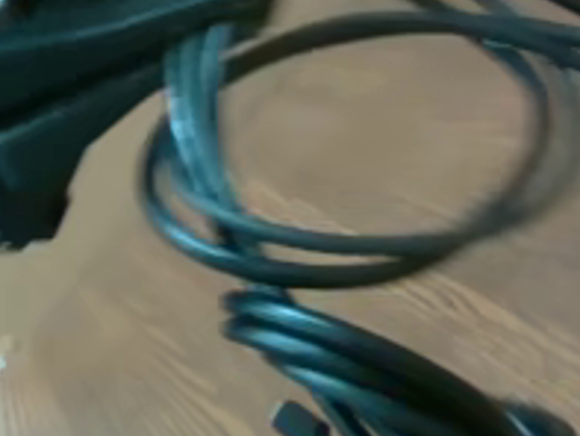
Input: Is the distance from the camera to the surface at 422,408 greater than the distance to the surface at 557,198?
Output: no
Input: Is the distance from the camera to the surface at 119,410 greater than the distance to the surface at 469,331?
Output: yes
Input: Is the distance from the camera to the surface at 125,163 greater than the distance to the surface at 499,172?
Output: yes
